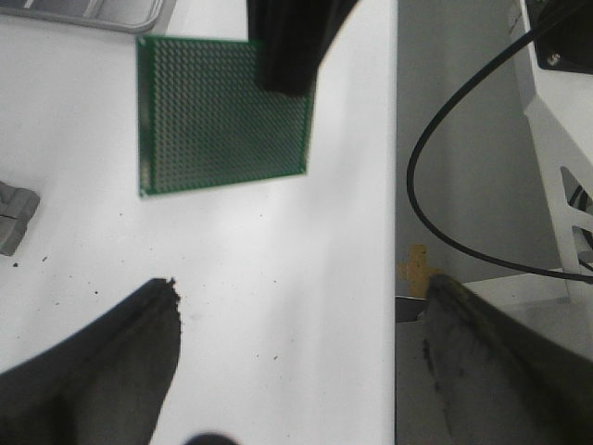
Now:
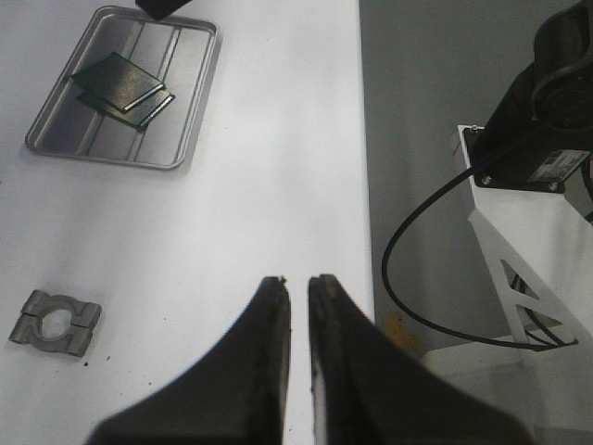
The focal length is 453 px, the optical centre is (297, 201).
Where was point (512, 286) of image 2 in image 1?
[571, 203]
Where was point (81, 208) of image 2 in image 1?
[22, 75]
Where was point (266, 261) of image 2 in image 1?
hidden
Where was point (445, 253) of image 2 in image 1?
[476, 184]
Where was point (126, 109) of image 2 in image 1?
out of view
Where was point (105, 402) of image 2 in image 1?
[36, 312]
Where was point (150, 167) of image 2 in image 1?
[115, 28]
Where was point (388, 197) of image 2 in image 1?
[418, 121]
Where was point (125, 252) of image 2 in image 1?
[75, 131]
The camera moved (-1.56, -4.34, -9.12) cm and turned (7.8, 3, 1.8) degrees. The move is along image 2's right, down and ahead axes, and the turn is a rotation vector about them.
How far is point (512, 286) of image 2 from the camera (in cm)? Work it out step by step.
Match in image 1: (571, 203)
Lens distortion: small
With the camera's turn undone = (571, 203) rotated by (-7.8, -3, -1.8) degrees = (543, 256)
Disparity in x = 543 - 512 = 31 px
Pixels from centre = 543 - 297 = 246 px
Depth = (focal length * move right - pixels from centre * move ahead) / disparity = (453 * (-1.56) - 246 * (-9.12)) / 31 = (-706.68 - (-2243.52)) / 31 = 1536.84 / 31 = 49.6 cm
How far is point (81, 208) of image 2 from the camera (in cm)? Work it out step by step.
Match in image 1: (22, 75)
Lens distortion: small
With the camera's turn undone = (22, 75) rotated by (-7.8, -3, -1.8) degrees = (-6, 145)
Disparity in x = -6 - 81 = -87 px
Pixels from centre = -6 - 297 = -303 px
Depth = (focal length * move right - pixels from centre * move ahead) / disparity = (453 * (-1.56) - (-303) * (-9.12)) / (-87) = (-706.68 - 2763.36) / (-87) = -3470.04 / (-87) = 39.9 cm
